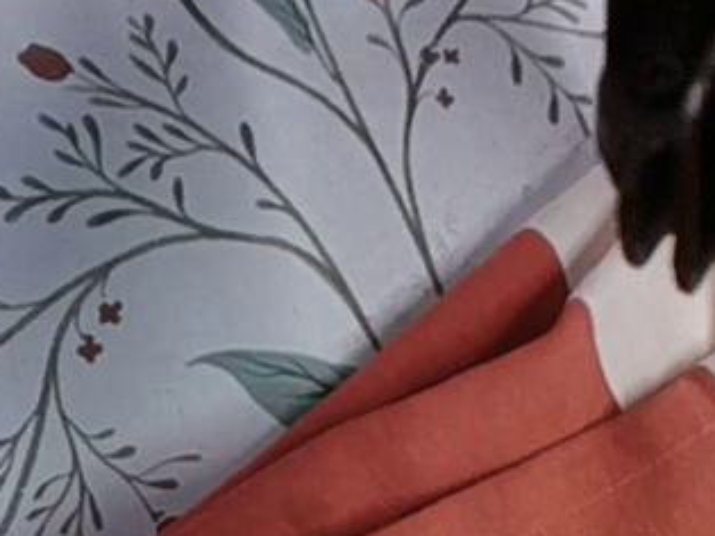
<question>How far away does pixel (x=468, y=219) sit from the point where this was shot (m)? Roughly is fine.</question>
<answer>0.14m</answer>
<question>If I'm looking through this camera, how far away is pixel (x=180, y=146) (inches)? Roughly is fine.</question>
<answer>5in</answer>
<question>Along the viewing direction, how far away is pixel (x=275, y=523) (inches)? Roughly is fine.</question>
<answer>4in</answer>
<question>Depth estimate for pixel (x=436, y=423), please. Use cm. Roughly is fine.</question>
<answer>11cm</answer>
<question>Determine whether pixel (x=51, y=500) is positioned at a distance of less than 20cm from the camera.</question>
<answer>yes</answer>
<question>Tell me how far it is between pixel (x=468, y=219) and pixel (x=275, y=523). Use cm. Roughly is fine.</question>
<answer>7cm</answer>
